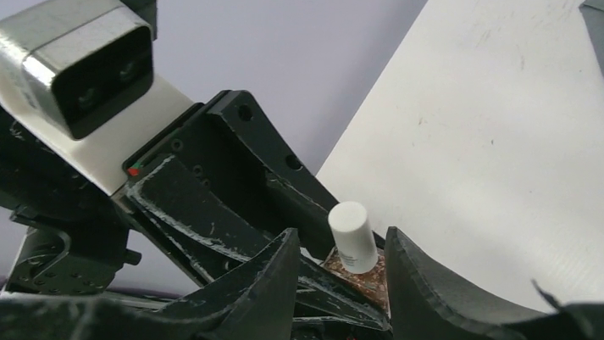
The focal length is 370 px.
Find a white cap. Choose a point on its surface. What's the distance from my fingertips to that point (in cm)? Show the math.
Where the fingertips would meet: pixel (343, 236), depth ≈ 14.9 cm
White cap: pixel (349, 223), depth ≈ 13.8 cm
Forward = object depth − fingertip depth = 13.8 − 14.9 = -1.1 cm
Right of the fingertips ≈ 0.2 cm
Down from the fingertips ≈ -0.6 cm
Distance = √(forward² + right² + down²) = √((-1.1)² + 0.2² + (-0.6)²) = 1.3 cm
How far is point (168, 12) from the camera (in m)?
0.53
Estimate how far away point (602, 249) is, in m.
0.36
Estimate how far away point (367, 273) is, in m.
0.16
